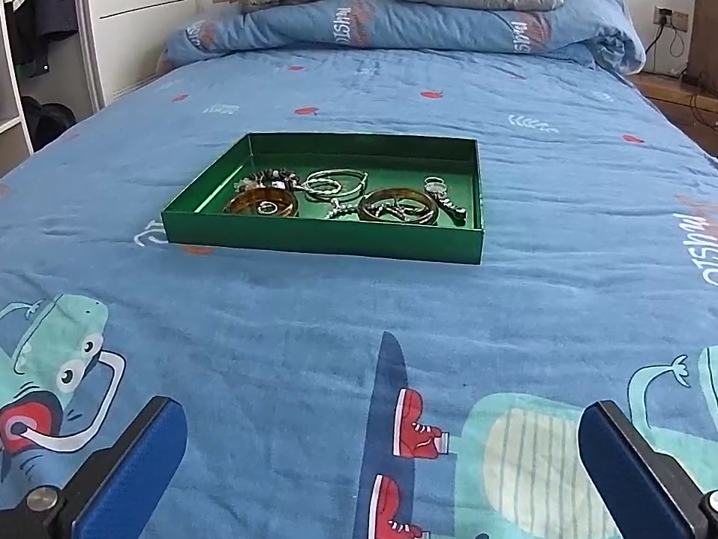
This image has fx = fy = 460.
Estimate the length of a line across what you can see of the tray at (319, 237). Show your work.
Actual size ~ 31.3 cm
Opposite edges: (191, 182), (481, 202)
Apparent size = sqrt((481 - 191)**2 + (202 - 182)**2) = 291 px
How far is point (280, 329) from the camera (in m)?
0.329
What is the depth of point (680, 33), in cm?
150.0
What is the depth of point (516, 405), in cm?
27.0
